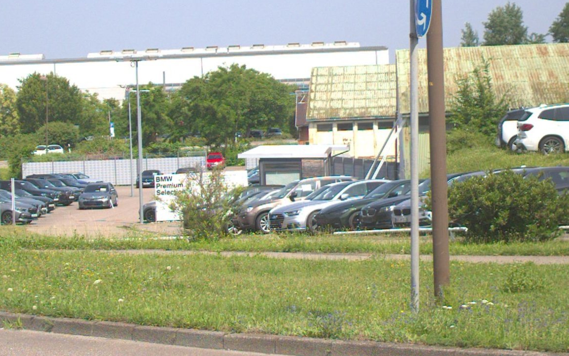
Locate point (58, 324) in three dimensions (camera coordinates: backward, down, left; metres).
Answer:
(-13.91, 1.21, 1.87)

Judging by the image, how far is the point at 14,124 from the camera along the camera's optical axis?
7334 cm

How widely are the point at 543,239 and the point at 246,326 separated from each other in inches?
603

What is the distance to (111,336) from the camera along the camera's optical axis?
13407mm

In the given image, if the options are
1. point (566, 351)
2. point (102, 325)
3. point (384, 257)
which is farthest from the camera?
point (384, 257)

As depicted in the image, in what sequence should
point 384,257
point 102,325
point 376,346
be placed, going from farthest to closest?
point 384,257 > point 102,325 > point 376,346

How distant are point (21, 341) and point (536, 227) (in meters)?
15.2

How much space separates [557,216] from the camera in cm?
2733

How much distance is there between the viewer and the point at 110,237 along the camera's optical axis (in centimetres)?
2932

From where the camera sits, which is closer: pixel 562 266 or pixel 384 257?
pixel 562 266

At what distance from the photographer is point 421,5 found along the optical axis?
41.9ft

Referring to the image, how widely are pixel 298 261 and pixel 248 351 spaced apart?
12.1 metres

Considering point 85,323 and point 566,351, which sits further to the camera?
point 85,323

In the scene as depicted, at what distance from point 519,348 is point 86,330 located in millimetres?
4053

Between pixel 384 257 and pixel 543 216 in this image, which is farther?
pixel 543 216

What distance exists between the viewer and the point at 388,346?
465 inches

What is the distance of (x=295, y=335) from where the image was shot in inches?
492

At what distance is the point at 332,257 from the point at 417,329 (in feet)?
46.9

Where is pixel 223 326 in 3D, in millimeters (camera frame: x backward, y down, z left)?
(-12851, 1123, 463)

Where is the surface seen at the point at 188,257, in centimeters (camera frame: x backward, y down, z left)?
(-2501, 117, 143)

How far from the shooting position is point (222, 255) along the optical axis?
25.3 metres

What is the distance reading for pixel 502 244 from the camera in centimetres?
2717

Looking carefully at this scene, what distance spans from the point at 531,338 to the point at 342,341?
1.34m
